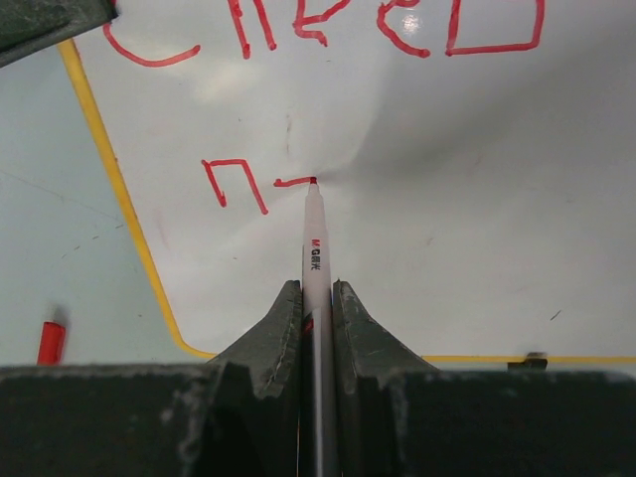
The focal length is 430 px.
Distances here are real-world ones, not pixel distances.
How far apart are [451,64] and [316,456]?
13.9cm

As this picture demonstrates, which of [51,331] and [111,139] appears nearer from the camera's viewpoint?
[111,139]

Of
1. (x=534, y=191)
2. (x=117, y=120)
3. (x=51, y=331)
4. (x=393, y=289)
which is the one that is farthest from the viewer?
(x=51, y=331)

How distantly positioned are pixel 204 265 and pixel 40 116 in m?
0.205

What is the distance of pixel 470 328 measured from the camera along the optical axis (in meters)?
0.275

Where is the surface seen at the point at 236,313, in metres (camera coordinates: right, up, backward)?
(-0.051, -0.046, -0.264)

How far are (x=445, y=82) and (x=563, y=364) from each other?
0.801ft

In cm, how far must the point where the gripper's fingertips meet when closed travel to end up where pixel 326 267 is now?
0.8

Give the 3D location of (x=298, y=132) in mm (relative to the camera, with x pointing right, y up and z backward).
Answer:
(-8, 44, -177)

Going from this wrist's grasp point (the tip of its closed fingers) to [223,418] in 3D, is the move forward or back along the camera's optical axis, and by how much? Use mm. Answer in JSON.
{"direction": "back", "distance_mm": 108}

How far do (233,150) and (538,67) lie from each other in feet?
0.406

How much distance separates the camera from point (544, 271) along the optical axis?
23.8cm

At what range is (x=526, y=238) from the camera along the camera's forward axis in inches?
8.67

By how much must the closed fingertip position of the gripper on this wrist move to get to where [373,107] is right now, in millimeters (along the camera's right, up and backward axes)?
(21, 70, -20)

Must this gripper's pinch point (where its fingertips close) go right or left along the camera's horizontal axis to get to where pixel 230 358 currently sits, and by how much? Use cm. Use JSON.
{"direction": "left", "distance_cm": 1.7}

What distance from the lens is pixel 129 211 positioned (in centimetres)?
20.6

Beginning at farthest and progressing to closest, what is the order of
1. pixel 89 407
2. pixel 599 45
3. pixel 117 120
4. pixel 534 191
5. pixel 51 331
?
1. pixel 51 331
2. pixel 534 191
3. pixel 117 120
4. pixel 599 45
5. pixel 89 407

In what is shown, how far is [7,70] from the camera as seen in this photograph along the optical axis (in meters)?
0.325

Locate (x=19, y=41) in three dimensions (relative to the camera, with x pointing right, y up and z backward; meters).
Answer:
(-0.101, 0.067, -0.144)

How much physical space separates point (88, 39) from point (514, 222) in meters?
0.199

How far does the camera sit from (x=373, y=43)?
0.499 ft

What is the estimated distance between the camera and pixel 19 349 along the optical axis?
1.036 ft

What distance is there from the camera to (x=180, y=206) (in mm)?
204

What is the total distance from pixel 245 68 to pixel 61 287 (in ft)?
0.825

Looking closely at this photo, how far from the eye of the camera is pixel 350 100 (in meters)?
0.167

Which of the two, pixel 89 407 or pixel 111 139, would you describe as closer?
pixel 89 407

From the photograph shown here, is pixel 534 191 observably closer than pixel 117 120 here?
No
